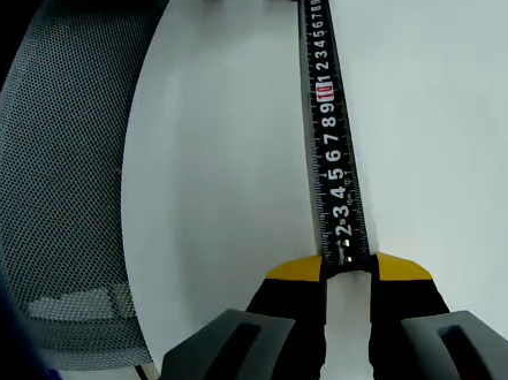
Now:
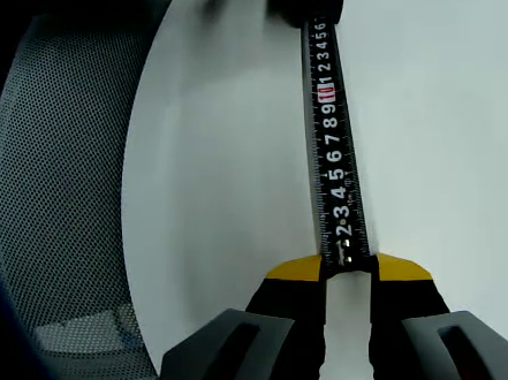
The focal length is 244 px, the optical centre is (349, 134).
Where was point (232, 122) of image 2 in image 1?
[230, 84]
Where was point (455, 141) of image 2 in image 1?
[439, 102]
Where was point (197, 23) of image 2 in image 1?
[201, 3]
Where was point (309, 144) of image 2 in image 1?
[301, 100]
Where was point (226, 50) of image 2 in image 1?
[228, 24]
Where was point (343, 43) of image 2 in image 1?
[336, 17]
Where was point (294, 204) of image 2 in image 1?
[284, 155]
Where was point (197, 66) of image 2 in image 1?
[201, 39]
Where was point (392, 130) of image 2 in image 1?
[378, 90]
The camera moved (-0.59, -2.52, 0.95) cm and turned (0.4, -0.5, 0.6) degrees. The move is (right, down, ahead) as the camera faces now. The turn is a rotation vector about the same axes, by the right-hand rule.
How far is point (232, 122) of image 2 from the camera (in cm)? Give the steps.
Same point in image 1: (230, 84)
Lens distortion: too large to triangulate
Estimated depth ≈ 14.7 cm
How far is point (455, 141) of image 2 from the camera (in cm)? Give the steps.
Same point in image 1: (439, 102)
Lens distortion: too large to triangulate
Estimated depth ≈ 14.5 cm
